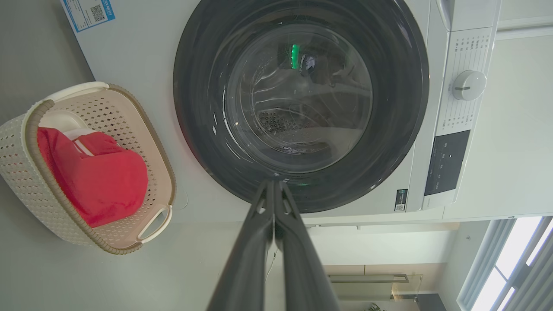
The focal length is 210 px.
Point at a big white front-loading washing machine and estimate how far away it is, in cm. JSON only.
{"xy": [313, 93], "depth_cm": 44.4}
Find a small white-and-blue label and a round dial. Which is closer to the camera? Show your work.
Small white-and-blue label: at (91, 12), depth ≈ 35.6 cm
Round dial: at (469, 84), depth ≈ 39.8 cm
Depths: 35.6 < 39.8
Closer: small white-and-blue label
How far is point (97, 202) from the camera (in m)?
0.355
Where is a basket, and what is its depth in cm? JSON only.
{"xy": [104, 107], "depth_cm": 37.7}
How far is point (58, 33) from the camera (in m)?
0.355
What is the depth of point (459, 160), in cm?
48.2
